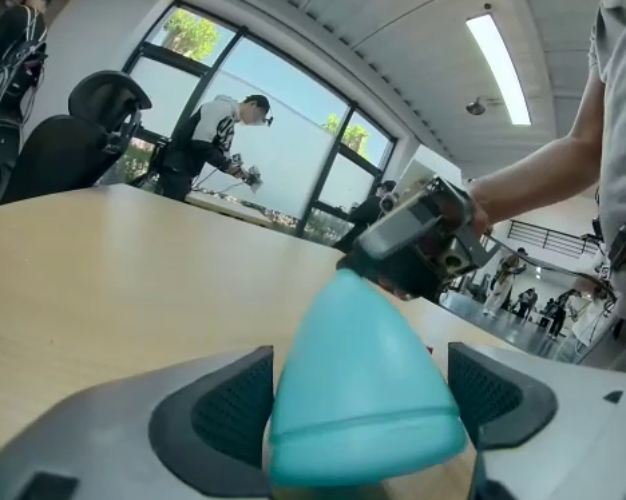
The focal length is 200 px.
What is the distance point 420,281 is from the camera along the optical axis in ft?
0.667

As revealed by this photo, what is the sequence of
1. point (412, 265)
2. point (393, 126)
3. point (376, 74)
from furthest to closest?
point (393, 126) > point (376, 74) > point (412, 265)

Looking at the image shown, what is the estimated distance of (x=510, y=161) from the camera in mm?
2013

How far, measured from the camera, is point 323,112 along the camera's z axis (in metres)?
2.361

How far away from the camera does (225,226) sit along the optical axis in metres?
0.644

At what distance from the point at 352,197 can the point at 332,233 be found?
61.5 centimetres

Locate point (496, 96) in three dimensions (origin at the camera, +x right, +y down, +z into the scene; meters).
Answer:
(1.828, -1.672, 1.252)

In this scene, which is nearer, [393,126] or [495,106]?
[495,106]

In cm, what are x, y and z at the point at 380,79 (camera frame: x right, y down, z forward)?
(74.4, -218.9, 201.7)

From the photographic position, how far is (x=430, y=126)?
2.481 meters

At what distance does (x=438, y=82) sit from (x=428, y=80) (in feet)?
0.372

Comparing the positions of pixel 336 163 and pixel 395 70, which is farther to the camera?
pixel 336 163

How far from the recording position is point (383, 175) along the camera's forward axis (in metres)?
2.940

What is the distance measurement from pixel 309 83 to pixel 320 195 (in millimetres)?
1480

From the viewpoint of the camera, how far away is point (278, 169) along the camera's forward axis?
94.91 inches

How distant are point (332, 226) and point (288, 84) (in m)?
1.952

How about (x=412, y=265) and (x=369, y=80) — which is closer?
(x=412, y=265)

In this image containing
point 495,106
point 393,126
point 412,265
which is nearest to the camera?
point 412,265

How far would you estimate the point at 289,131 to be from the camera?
230.2 cm

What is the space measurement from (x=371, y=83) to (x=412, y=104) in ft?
2.332

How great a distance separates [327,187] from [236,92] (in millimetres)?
1596

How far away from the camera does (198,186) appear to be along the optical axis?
214.1cm

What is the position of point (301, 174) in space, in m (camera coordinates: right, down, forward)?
(-0.166, -0.961, 2.534)
